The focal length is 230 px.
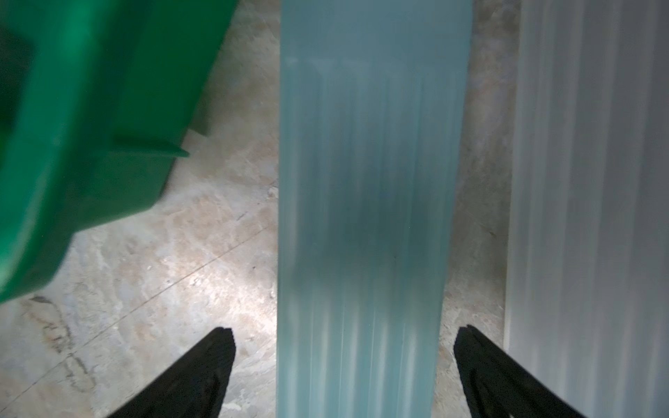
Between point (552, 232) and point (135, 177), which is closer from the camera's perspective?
point (135, 177)

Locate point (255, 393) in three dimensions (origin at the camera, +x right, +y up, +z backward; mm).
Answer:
(-47, -100, -135)

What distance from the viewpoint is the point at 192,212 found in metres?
0.120

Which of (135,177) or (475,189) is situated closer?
(135,177)

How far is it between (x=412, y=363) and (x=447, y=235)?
0.070 metres

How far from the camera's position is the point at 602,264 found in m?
0.127

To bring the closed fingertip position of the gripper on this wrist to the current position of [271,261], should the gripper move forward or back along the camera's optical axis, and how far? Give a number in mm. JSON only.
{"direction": "forward", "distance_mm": 30}

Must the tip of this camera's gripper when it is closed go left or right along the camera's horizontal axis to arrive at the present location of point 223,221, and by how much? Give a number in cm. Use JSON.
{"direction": "left", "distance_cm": 5.9}

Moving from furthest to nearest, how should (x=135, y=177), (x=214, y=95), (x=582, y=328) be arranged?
(x=582, y=328), (x=214, y=95), (x=135, y=177)

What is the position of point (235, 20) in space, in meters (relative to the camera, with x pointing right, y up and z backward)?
(-0.046, 0.080, -0.108)

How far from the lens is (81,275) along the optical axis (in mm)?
119

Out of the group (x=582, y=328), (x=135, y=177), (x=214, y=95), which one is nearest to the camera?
(x=135, y=177)

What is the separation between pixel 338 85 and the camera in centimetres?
11.1

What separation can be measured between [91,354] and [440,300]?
0.623 ft

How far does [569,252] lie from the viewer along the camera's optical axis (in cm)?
12.5

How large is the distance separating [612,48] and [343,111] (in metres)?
0.130

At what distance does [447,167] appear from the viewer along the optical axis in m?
0.116

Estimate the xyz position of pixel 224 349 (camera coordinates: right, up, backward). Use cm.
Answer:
(-4.6, -5.4, -9.6)

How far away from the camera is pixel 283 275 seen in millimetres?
125

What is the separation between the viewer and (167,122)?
9.5 centimetres

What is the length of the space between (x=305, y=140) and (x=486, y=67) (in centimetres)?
9.1

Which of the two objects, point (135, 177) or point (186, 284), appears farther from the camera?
point (186, 284)

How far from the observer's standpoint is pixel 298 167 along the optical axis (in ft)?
0.383

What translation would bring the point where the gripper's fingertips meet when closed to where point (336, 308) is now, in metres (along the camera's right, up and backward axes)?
(-0.001, 0.000, -0.032)

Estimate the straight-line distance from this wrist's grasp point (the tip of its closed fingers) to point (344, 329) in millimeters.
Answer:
36

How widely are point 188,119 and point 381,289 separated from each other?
0.406 ft

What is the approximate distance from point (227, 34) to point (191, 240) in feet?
0.312
